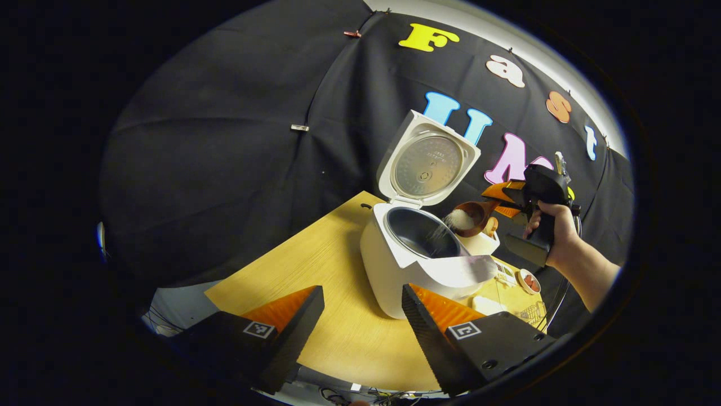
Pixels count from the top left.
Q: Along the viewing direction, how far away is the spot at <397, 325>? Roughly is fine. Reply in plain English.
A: I'd estimate 30 centimeters.
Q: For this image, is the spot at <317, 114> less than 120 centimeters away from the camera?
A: Yes
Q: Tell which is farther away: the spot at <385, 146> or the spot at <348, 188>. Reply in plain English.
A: The spot at <348, 188> sits farther back.
